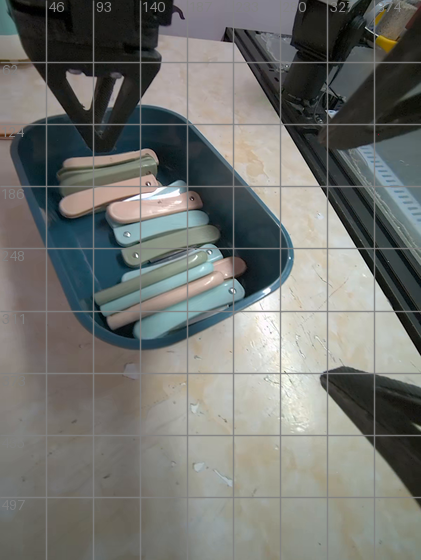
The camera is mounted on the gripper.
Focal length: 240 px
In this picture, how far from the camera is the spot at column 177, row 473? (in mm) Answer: 172 mm
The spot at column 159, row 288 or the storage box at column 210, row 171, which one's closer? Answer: the spot at column 159, row 288
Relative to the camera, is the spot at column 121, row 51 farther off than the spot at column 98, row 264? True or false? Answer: false
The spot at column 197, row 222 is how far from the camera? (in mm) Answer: 248 mm
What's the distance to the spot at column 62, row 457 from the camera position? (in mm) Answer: 164 mm
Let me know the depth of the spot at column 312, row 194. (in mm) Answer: 323 mm
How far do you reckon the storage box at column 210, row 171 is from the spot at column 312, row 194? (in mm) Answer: 155 mm
